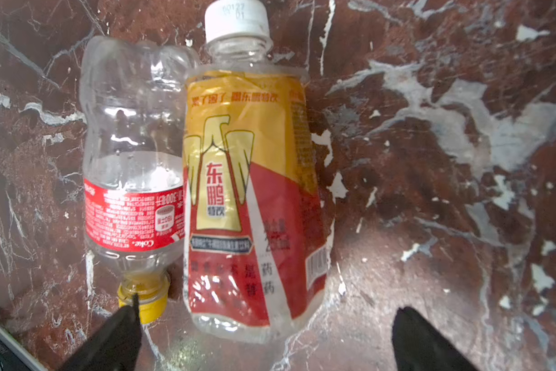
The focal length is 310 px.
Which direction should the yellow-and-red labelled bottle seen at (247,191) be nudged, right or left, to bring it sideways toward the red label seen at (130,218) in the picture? Left
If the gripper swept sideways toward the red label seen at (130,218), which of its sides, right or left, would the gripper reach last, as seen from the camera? Left
